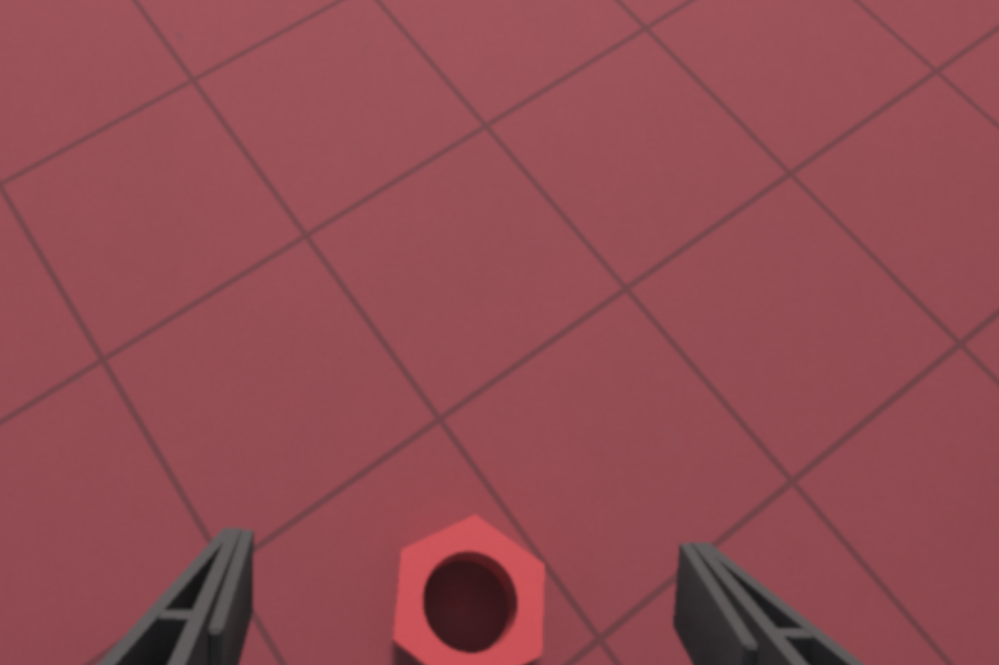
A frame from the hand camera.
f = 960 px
In the wrist-mounted camera's picture, how far above or below the tool's aim does the nut appear (centimeters)? Answer in JSON. Count down as positive. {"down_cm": 1.1}
Determine how far the end effector tips are from the surface at [455, 91]. In centimeters, please. Answer in JSON. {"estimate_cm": 11.8}
Measured only along the gripper's pointing direction, how far away from the fingertips is the nut (centimeters)? Answer in JSON. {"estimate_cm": 1.4}
How big is the sideways gap from the hand to the surface at [687, 508], and which way (centimeters)? Answer in JSON. Count right as positive. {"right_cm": 4.7}
Could you tell me how far to the left or right the nut is from the fingers (centimeters)? Answer in JSON. Positive means right. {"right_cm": 1.1}
After going 5 centimeters forward, am I still short of the surface at [687, 508]? Answer in JSON. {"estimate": false}
